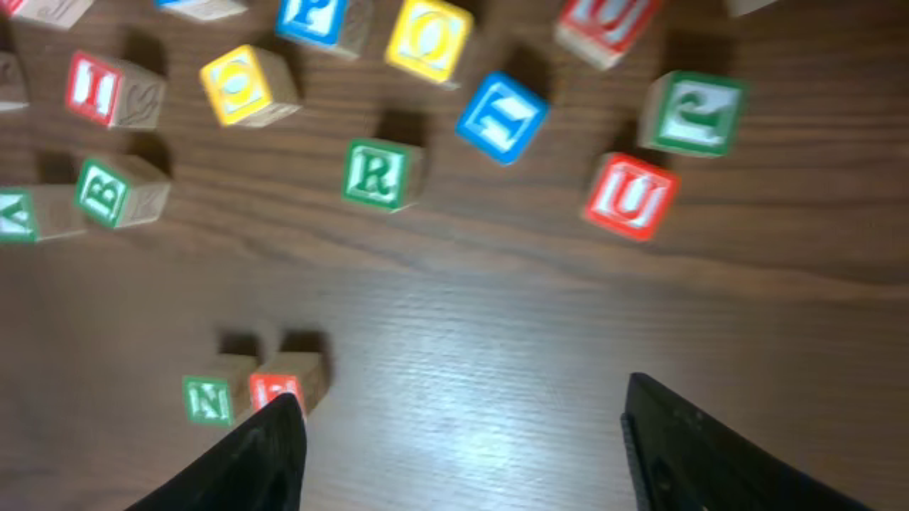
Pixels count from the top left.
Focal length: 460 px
* **L/R offset from the fingertips to the green-lettered cube seen at 384,176 (m):** left 0.032
* **side offset from the gripper to the light-wood cube seen at 124,186 (m):** left 0.177
* **gripper advance to level with the green-lettered cube seen at 384,176 (m):** 0.141
* **the yellowish cube seen at 433,27 separation from fingertips (m):** 0.169
* **remaining stroke from the gripper tips to the light-wood cube seen at 124,186 (m):** 0.166
* **Vertical end effector aim correction toward the green-lettered cube seen at 384,176 (wrist cam):** up
